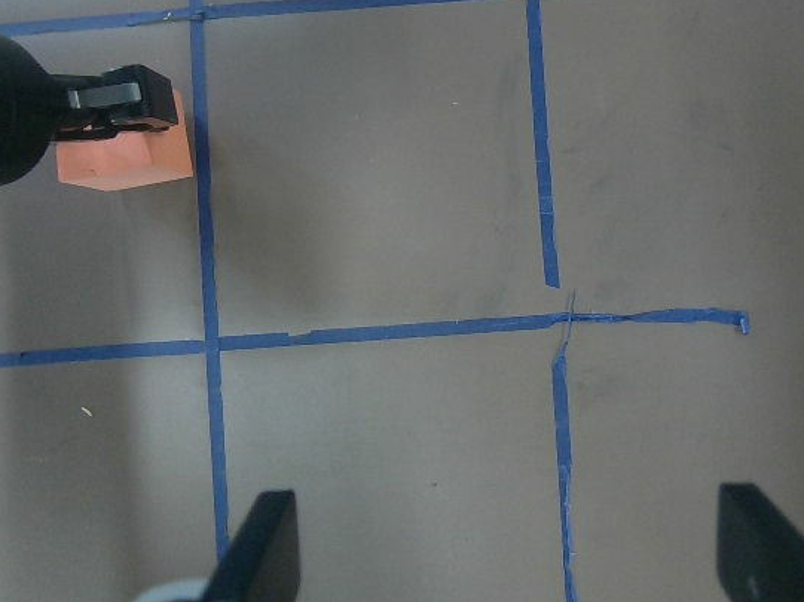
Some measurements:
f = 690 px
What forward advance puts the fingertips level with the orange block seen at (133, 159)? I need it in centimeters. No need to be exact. The orange block seen at (133, 159): 28 cm.
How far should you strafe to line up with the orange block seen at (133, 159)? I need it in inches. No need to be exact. That's 8 in left.
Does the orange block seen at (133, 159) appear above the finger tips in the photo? Yes.
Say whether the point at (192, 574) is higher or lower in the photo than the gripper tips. The point at (192, 574) is lower in the photo.
